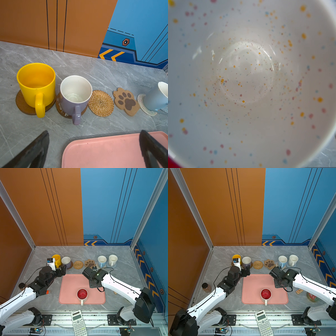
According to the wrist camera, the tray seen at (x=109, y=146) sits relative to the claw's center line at 7.7 inches down.
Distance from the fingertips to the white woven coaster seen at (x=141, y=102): 15.9 inches.
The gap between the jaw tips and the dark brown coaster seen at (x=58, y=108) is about 9.1 inches.
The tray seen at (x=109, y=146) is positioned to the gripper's right.
